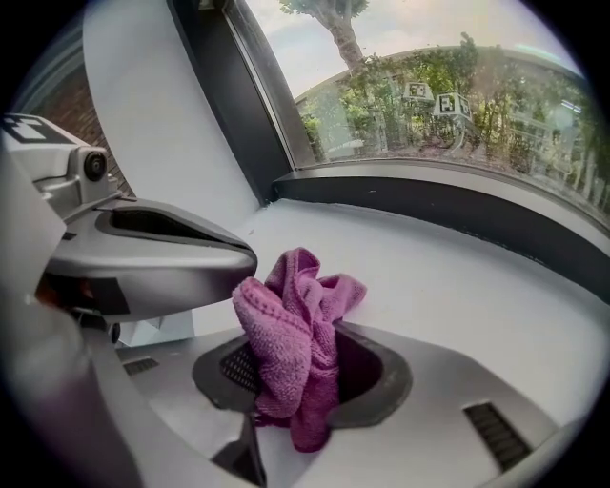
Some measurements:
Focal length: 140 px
Could you tell me how far apart the purple cloth near 292,333 and the surface at 372,278 really are?
[A] 10.0cm [B] 6.4cm
Answer: [A]
The surface at 265,256 closer than 9cm to the lens?
[A] No [B] Yes
Answer: [A]
Find the difference in distance from the camera, the surface at 401,288 versus the surface at 356,346.
[A] 22.7cm [B] 49.8cm [C] 10.4cm [D] 4.7cm
Answer: [D]
Which has the larger distance to the camera, the surface at 372,278 or the purple cloth near 292,333?
[A] the purple cloth near 292,333 [B] the surface at 372,278
Answer: [B]
